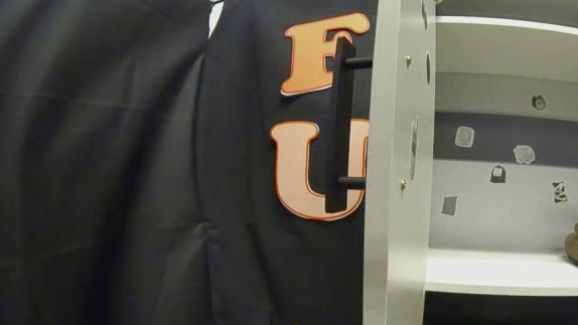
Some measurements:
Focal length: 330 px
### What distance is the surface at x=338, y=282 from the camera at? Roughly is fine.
About 85 cm from the camera.

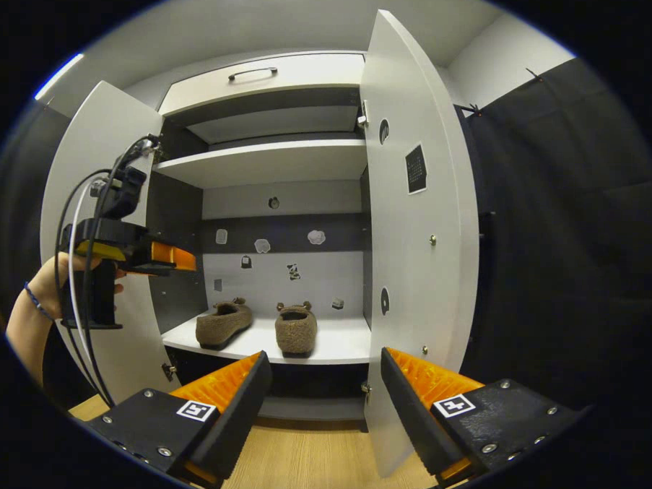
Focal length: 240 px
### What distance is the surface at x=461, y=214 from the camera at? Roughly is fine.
About 12 cm from the camera.

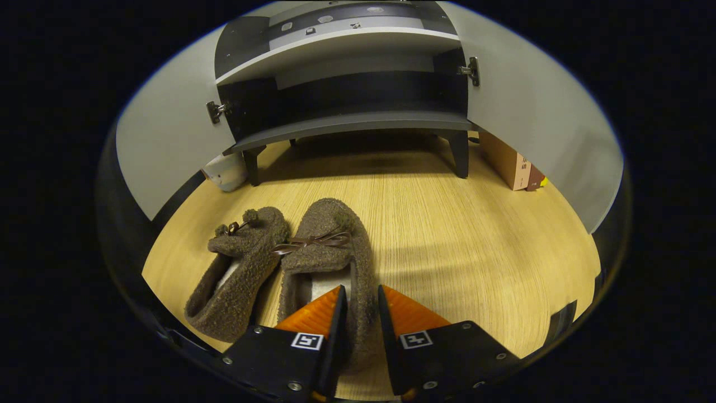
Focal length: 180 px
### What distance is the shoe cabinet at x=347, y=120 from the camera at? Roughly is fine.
About 28 cm from the camera.

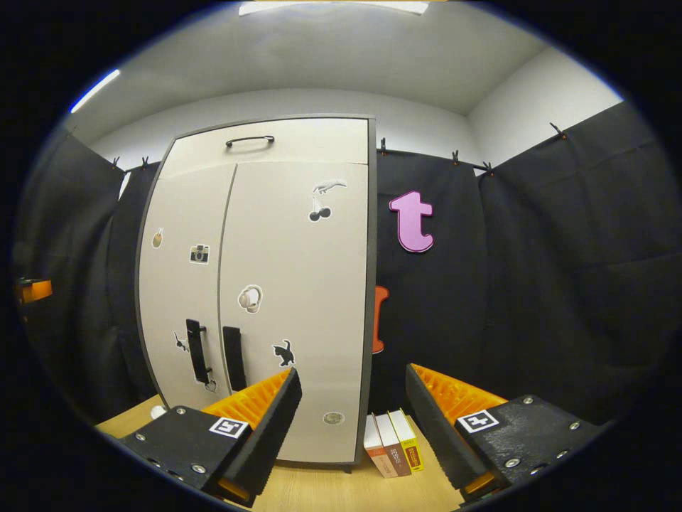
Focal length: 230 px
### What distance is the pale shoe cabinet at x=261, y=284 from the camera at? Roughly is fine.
About 38 cm from the camera.

